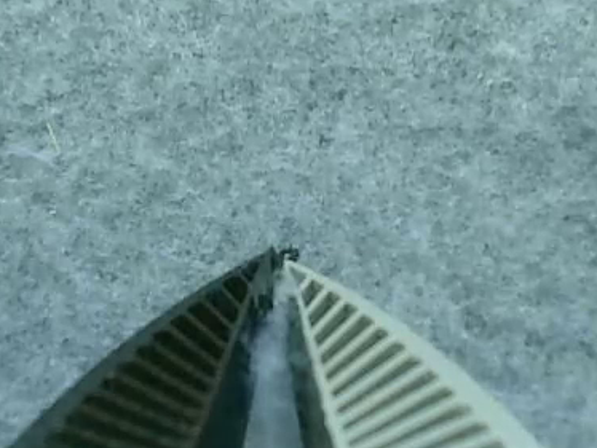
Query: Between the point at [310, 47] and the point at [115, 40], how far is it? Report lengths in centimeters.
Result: 3.7
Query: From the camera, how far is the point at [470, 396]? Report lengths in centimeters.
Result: 8.8
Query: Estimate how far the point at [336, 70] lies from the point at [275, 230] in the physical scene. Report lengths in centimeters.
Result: 3.2
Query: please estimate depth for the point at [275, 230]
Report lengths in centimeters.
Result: 13.4
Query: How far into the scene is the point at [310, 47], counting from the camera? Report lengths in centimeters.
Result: 13.5
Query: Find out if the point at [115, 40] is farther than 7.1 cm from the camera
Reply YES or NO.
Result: YES.
